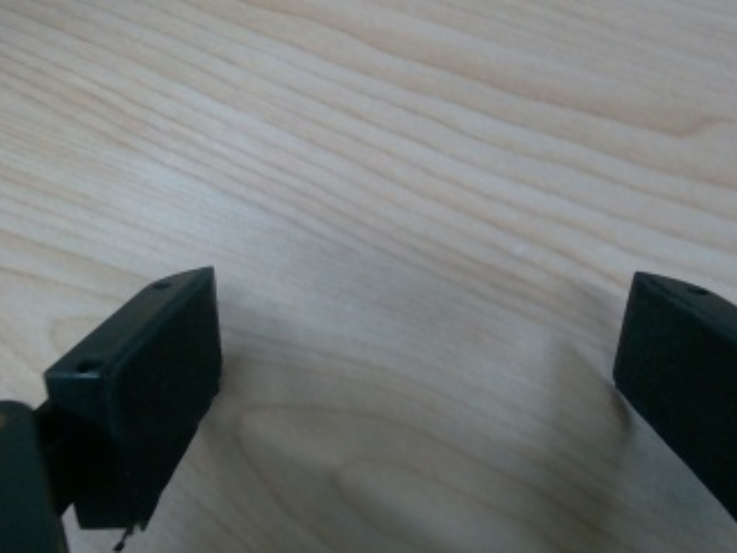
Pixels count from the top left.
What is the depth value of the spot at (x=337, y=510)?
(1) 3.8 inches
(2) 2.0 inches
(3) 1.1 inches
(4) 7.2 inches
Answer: (1)
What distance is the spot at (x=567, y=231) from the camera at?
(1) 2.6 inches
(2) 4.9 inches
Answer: (2)
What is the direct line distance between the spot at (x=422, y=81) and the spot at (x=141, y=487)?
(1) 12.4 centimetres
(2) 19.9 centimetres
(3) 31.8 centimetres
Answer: (1)
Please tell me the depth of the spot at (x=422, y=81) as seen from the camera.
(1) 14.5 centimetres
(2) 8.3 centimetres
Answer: (1)
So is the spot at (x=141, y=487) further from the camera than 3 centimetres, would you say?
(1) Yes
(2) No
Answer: (1)
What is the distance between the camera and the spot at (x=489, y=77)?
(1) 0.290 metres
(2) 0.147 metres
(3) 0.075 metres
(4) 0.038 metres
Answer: (2)
